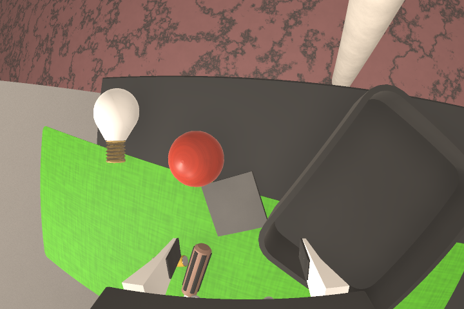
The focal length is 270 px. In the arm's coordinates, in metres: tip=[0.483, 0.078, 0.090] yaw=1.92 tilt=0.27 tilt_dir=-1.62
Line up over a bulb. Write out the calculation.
Bulb: at (116, 120)
Where the gripper would land: (266, 210)
Error right in the image: about -0.157 m
Error up in the image: about 0.099 m
Image right, in the arm's axes = (cos(yaw), sin(yaw)) = (cos(1.92), sin(1.92)) = (-0.342, 0.940)
Image up, in the arm's axes = (-sin(yaw), cos(yaw)) = (-0.940, -0.342)
Move = error right * image right + error up * image up = -0.157 * (-0.342, 0.940) + 0.099 * (-0.940, -0.342) = (-0.039, -0.181) m
Target = tip + move = (0.483, 0.078) + (-0.039, -0.181) = (0.444, -0.103) m
Length of the move = sqrt((-0.039)^2 + (-0.181)^2) = 0.185 m
Lined up to begin with (within 0.02 m)? 0.185 >= 0.02, so no
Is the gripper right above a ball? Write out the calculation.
Ball: at (196, 158)
Where the gripper would land: (266, 210)
Error right in the image: about -0.054 m
Error up in the image: about 0.060 m
Image right, in the arm's axes = (cos(yaw), sin(yaw)) = (cos(1.92), sin(1.92)) = (-0.342, 0.940)
Image up, in the arm's axes = (-sin(yaw), cos(yaw)) = (-0.940, -0.342)
Move = error right * image right + error up * image up = -0.054 * (-0.342, 0.940) + 0.060 * (-0.940, -0.342) = (-0.038, -0.071) m
Target = tip + move = (0.483, 0.078) + (-0.038, -0.071) = (0.445, 0.007) m
Length of the move = sqrt((-0.038)^2 + (-0.071)^2) = 0.081 m
Lined up (within 0.02 m)? 0.081 >= 0.02, so no
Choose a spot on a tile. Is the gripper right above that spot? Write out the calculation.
Tile: at (235, 204)
Where the gripper would land: (266, 210)
Error right in the image: about -0.033 m
Error up in the image: about 0.007 m
Image right, in the arm's axes = (cos(yaw), sin(yaw)) = (cos(1.92), sin(1.92)) = (-0.342, 0.940)
Image up, in the arm's axes = (-sin(yaw), cos(yaw)) = (-0.940, -0.342)
Move = error right * image right + error up * image up = -0.033 * (-0.342, 0.940) + 0.007 * (-0.940, -0.342) = (0.005, -0.033) m
Target = tip + move = (0.483, 0.078) + (0.005, -0.033) = (0.488, 0.045) m
Length of the move = sqrt(0.005^2 + (-0.033)^2) = 0.033 m
Lined up (within 0.02 m)? 0.033 >= 0.02, so no
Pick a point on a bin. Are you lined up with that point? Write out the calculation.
Bin: at (379, 199)
Where the gripper would land: (266, 210)
Error right in the image: about 0.119 m
Error up in the image: about 0.016 m
Image right, in the arm's axes = (cos(yaw), sin(yaw)) = (cos(1.92), sin(1.92)) = (-0.342, 0.940)
Image up, in the arm's axes = (-sin(yaw), cos(yaw)) = (-0.940, -0.342)
Move = error right * image right + error up * image up = 0.119 * (-0.342, 0.940) + 0.016 * (-0.940, -0.342) = (-0.056, 0.106) m
Target = tip + move = (0.483, 0.078) + (-0.056, 0.106) = (0.427, 0.184) m
Length of the move = sqrt((-0.056)^2 + 0.106^2) = 0.120 m
Lined up (within 0.02 m)? 0.120 >= 0.02, so no
